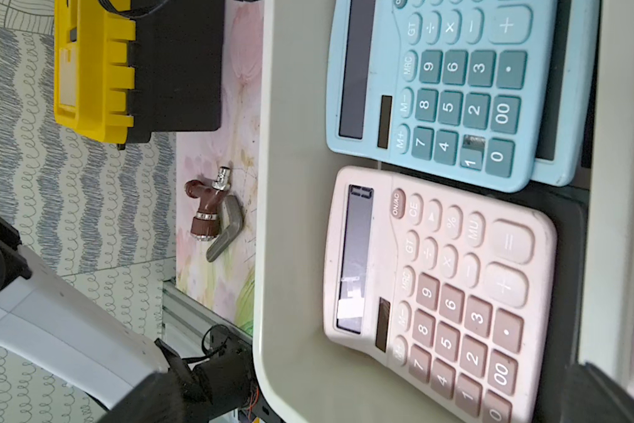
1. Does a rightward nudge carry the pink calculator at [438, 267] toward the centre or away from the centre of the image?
away from the centre
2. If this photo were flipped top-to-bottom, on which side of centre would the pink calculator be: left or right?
right
